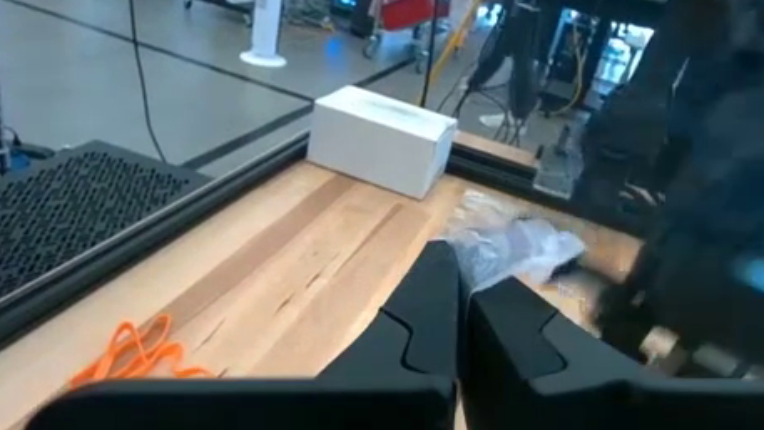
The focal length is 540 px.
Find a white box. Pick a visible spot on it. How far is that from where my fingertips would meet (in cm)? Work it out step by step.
Where the fingertips would meet: at (452, 270), depth: about 11.0 cm
White box: at (382, 139), depth: about 63.8 cm
Ahead = object depth - fingertip depth = 63.8 - 11.0 = 52.8 cm
Right of the fingertips: about -3.4 cm
Down from the fingertips: about -6.1 cm
Total distance = sqrt(ahead^2 + right^2 + down^2) = sqrt(52.8^2 + (-3.4)^2 + (-6.1)^2) = 53.3 cm
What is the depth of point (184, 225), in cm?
49.8
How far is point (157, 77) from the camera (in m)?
2.801
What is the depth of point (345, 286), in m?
0.476
